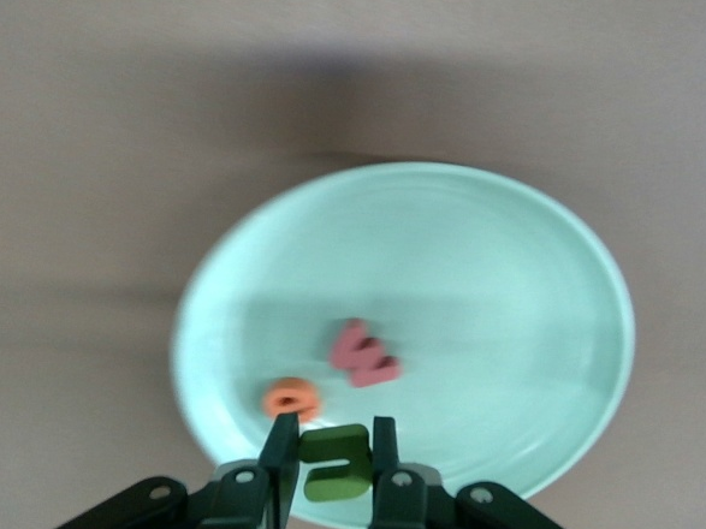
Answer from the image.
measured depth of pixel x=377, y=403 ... 234 millimeters.
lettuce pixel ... Not in this picture.
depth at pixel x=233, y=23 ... 169 millimeters.
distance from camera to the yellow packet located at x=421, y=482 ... Not in frame.
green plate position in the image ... x=487, y=272
